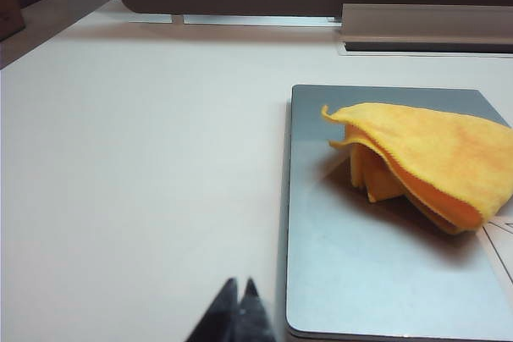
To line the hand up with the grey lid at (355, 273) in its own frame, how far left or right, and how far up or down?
Right: 0.058 m, down: 0.114 m
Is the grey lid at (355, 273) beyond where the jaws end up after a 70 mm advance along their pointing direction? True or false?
True
